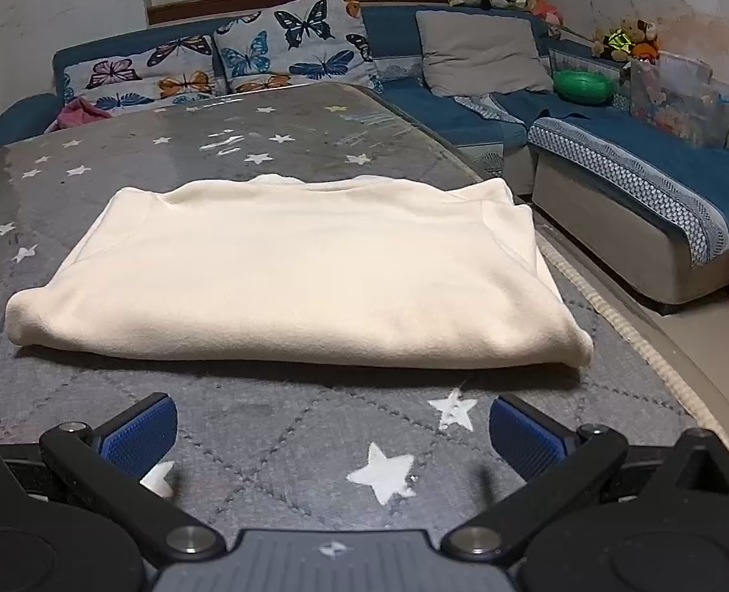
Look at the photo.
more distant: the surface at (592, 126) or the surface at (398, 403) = surface at (592, 126)
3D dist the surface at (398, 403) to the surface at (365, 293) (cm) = 5
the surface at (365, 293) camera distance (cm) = 20
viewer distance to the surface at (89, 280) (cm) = 21
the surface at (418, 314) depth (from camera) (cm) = 19
